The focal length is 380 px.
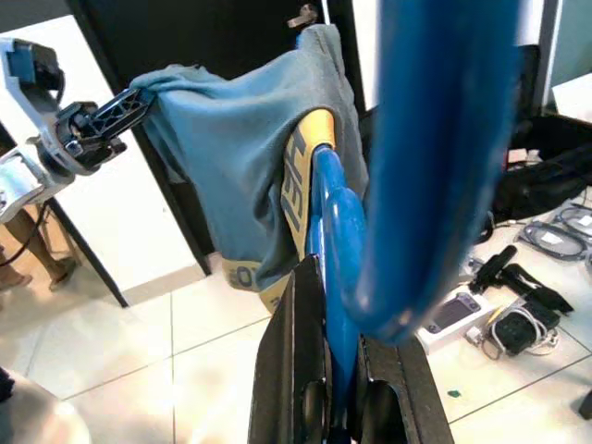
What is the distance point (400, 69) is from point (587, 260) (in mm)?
1357

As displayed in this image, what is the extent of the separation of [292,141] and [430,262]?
105 millimetres

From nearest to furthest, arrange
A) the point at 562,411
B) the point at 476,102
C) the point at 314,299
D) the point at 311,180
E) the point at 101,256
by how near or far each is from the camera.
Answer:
the point at 476,102
the point at 314,299
the point at 311,180
the point at 562,411
the point at 101,256

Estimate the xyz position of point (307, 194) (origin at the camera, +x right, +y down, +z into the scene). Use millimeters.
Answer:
(4, -7, 137)

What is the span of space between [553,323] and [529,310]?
0.194 ft

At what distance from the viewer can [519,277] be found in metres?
1.087

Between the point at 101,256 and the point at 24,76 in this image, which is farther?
the point at 101,256

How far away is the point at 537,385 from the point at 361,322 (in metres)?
1.073

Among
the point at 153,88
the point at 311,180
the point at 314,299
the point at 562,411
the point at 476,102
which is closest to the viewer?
the point at 476,102

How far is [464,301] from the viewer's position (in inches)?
41.45

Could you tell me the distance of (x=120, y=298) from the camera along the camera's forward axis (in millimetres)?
1467

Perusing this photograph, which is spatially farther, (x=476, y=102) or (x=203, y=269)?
(x=203, y=269)

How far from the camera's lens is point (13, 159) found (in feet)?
1.233

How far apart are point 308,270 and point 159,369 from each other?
4.246 feet

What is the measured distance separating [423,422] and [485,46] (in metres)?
0.057

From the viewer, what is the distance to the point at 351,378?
0.227 ft

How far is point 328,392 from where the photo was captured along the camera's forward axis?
0.064m

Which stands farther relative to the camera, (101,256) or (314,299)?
(101,256)

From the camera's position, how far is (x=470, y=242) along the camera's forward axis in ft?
0.185

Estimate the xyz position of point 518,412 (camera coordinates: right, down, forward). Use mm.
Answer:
(517, 458, 856)

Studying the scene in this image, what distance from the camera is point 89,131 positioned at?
13.98 inches

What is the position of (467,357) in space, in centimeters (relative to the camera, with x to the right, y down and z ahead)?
(45.3, 37.6, 97.4)

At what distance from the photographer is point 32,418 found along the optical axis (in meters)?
0.642
